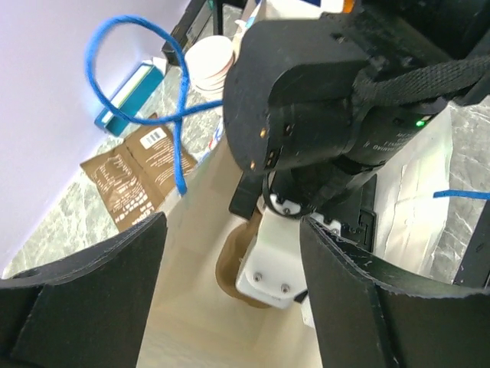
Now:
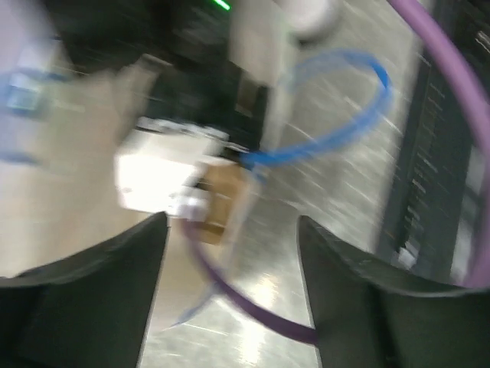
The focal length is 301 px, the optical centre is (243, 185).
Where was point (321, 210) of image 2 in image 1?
hidden
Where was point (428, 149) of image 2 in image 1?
out of view
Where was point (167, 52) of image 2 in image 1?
moved
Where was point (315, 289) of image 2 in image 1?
on the gripper
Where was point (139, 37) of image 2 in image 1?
moved
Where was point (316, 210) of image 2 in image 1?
hidden
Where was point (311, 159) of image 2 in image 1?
hidden
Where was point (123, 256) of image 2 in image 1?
on the gripper
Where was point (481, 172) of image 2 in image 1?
out of view
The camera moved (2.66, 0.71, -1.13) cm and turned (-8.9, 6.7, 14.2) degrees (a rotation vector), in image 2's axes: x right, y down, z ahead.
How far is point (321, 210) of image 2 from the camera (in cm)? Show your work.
Match in image 1: hidden, so can't triangulate
Depth by eye ≈ 44.1 cm
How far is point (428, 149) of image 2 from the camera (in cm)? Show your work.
Match in image 1: out of view, so can't triangulate
Depth by eye ≈ 41.7 cm
